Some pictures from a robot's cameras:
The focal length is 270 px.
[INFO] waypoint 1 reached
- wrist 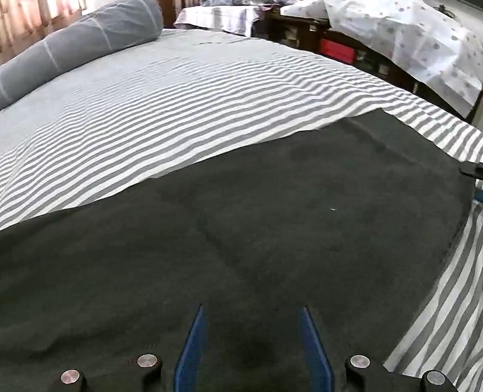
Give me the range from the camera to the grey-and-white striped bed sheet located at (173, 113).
0.330 metres
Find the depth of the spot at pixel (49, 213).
0.201 metres
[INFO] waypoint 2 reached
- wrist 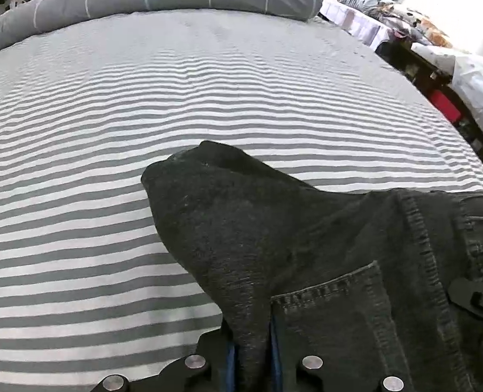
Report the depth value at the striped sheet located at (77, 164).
0.223 metres
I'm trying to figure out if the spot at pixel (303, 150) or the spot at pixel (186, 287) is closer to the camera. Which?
The spot at pixel (186, 287)
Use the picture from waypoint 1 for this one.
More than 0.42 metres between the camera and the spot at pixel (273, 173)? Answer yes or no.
No
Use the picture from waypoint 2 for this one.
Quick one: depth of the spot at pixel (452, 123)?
1.163 metres
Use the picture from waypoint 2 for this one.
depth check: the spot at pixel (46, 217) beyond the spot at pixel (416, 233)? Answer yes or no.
Yes
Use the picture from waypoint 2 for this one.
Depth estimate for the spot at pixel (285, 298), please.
0.120 metres
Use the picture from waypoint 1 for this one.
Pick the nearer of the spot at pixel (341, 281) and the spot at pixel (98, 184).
The spot at pixel (341, 281)
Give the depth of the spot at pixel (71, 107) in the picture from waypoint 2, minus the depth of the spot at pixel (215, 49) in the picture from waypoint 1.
-0.334 metres
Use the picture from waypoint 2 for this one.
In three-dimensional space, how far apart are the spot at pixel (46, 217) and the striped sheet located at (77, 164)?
0.064 metres
